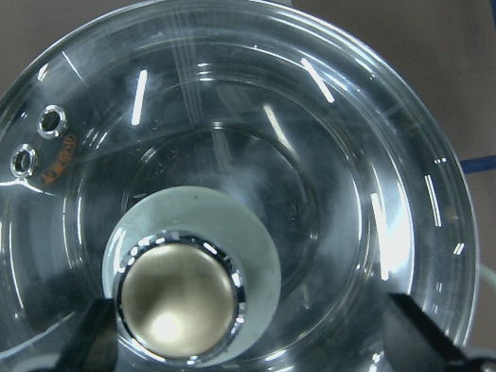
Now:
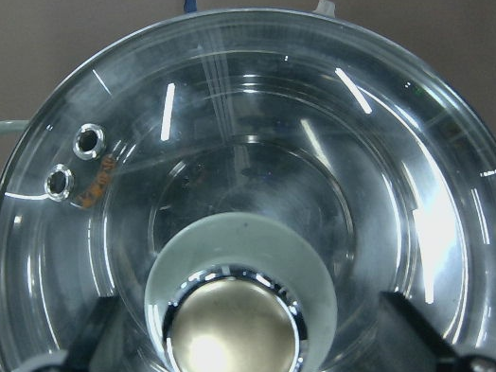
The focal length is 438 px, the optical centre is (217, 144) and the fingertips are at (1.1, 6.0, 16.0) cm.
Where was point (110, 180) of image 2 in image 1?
[82, 164]
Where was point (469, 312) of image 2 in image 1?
[420, 288]
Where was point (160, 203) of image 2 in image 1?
[132, 187]
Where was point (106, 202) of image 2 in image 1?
[79, 187]
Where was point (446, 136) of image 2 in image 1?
[401, 126]
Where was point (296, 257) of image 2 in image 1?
[243, 228]
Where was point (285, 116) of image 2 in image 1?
[251, 103]
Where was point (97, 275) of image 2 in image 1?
[71, 258]
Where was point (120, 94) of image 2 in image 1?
[85, 78]
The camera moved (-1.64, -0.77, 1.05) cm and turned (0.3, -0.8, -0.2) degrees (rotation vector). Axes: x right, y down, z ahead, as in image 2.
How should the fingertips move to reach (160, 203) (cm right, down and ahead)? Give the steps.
Same point in image 1: (132, 187)
Lens distortion: small
With the camera's turn undone = (132, 187) rotated by (-0.3, 0.8, 0.2) degrees = (138, 189)
Parallax in x = 138 - 160 = -22 px
Pixels from centre = 138 - 217 = -79 px
Depth = (focal length × move right - pixels from centre × move ahead) / parallax = (438 × (-1.64) - (-79) × 1.05) / (-22) = (-718.32 - (-82.95)) / (-22) = -635.37 / (-22) = 28.9 cm
Right of the camera = (x - centre x) × depth / focal length = (160 - 217) × 28.9 / 438 = -3.8 cm
Down from the camera = (y - centre y) × depth / focal length = (203 - 144) × 28.9 / 438 = 3.9 cm
From the fingertips = (right, down, depth) - fingertips = (-3.8, 3.9, 28.9) - (1.1, 6.0, 16.0) = (-4.9, -2.1, 12.9) cm
Between the fingers? no
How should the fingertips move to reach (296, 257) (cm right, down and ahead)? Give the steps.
Same point in image 1: (243, 228)
Lens distortion: small
With the camera's turn undone = (243, 228) rotated by (-0.3, 0.8, 0.2) degrees = (249, 231)
Parallax in x = 249 - 296 = -47 px
Pixels from centre = 249 - 217 = 32 px
Depth = (focal length × move right - pixels from centre × move ahead) / parallax = (438 × (-1.64) - 32 × 1.05) / (-47) = (-718.32 - 33.6) / (-47) = -751.92 / (-47) = 16.0 cm
Right of the camera = (x - centre x) × depth / focal length = (296 - 217) × 16.0 / 438 = 2.9 cm
Down from the camera = (y - centre y) × depth / focal length = (257 - 144) × 16.0 / 438 = 4.1 cm
From the fingertips = (right, down, depth) - fingertips = (2.9, 4.1, 16.0) - (1.1, 6.0, 16.0) = (1.8, -1.9, 0.0) cm
Between the fingers? maybe
